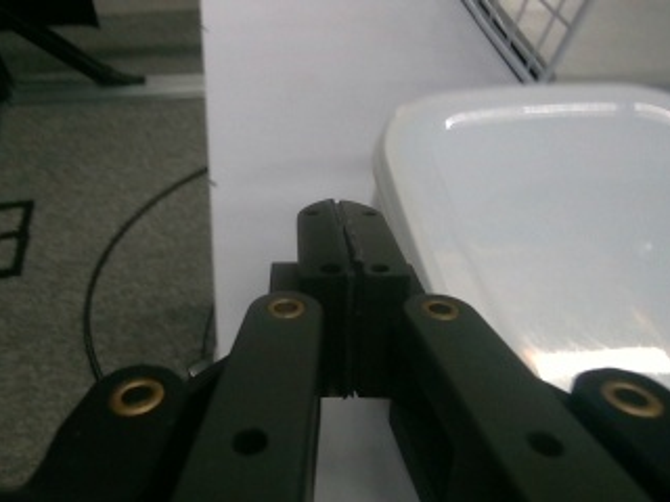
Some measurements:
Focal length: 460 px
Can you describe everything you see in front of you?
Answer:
My dark gripper is closed and reaching over a white surface, with a smooth, shiny white plastic object to its right. Part of a wire rack or basket is visible at the top right. To the left is a grey carpeted floor with a dark cable curving across it.
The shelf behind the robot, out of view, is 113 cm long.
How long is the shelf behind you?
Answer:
113 cm
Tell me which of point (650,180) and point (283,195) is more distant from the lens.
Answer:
Point (650,180)
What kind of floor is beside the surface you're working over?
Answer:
It's a grey carpeted floor.
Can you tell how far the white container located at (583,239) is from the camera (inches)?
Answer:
About 8 in
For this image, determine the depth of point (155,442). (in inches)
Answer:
About 2 in
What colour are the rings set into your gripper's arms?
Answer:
Gold or brass-coloured
